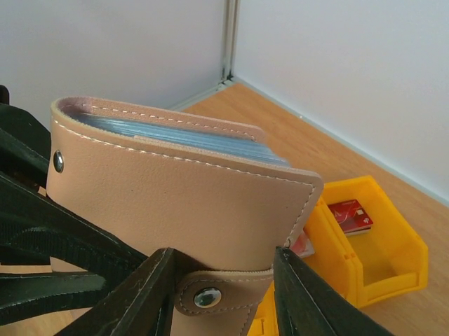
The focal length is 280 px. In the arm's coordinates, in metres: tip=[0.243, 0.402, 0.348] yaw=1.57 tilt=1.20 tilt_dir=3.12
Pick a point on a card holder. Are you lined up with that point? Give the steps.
Card holder: at (231, 203)
Spot straight below the gripper: (224, 263)
Error right in the picture ≈ 0.001 m
Error up in the picture ≈ 0.008 m
Picture right, in the arm's axes = (cos(yaw), sin(yaw)) = (cos(1.57), sin(1.57)) = (0.001, 1.000)
Picture up, in the arm's axes = (-sin(yaw), cos(yaw)) = (-1.000, 0.001)
Move = error right × picture right + error up × picture up = 0.001 × (0.001, 1.000) + 0.008 × (-1.000, 0.001) = (-0.008, 0.001) m
Target = tip + move = (0.243, 0.402) + (-0.008, 0.001) = (0.235, 0.403) m
Length of the move = √((-0.008)² + 0.001²) = 0.008 m
Lined up (within 0.02 m)? 0.008 < 0.02, so yes
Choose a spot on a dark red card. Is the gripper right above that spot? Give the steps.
Dark red card: at (351, 216)
Spot straight below the gripper: (224, 263)
Error right in the picture ≈ 0.236 m
Error up in the picture ≈ 0.221 m
Picture right, in the arm's axes = (cos(yaw), sin(yaw)) = (cos(1.57), sin(1.57)) = (0.001, 1.000)
Picture up, in the arm's axes = (-sin(yaw), cos(yaw)) = (-1.000, 0.001)
Move = error right × picture right + error up × picture up = 0.236 × (0.001, 1.000) + 0.221 × (-1.000, 0.001) = (-0.221, 0.236) m
Target = tip + move = (0.243, 0.402) + (-0.221, 0.236) = (0.022, 0.638) m
Length of the move = √((-0.221)² + 0.236²) = 0.323 m
Lined up (within 0.02 m)? 0.323 ≥ 0.02, so no
